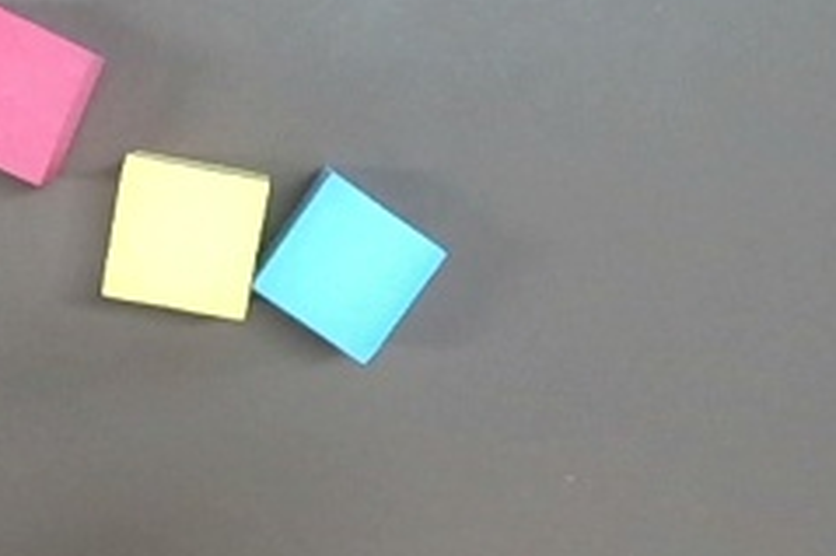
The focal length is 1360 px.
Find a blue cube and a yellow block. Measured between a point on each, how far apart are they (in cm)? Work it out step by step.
Blue cube: at (351, 264), depth: about 57.5 cm
Yellow block: at (190, 218), depth: about 56.8 cm
Difference across the image: about 7.0 cm
Depth difference = 57.5 - 56.8 = 0.7 cm
Straight-line distance = sqrt(difference across the image^2 + depth difference^2) = sqrt(7.0^2 + 0.7^2) = 7.0 cm
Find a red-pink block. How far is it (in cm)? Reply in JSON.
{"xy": [12, 82], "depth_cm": 55.7}
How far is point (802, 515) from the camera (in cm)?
65.5
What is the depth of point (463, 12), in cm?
60.3
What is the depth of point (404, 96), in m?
0.612
